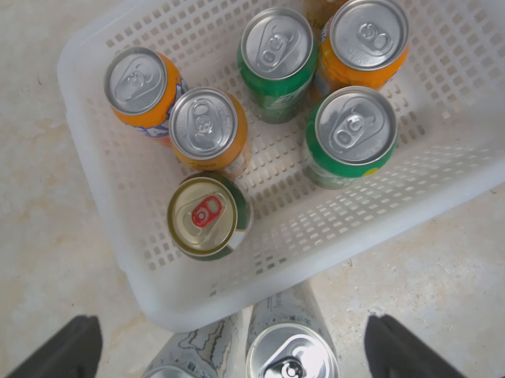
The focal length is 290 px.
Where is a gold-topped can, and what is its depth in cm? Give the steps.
Position in the image: (204, 215)
Edges: (178, 245), (237, 186)
Size in pixels = √((237 − 178)² + (245 − 186)²) = 83 px
Real size ≈ 6.0 cm
Distance from the camera = focal length × real size ÷ size in pixels = 290 × 6.0 ÷ 83 = 21.0 cm
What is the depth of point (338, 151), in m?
0.202
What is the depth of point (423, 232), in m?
0.292
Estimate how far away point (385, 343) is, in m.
0.080
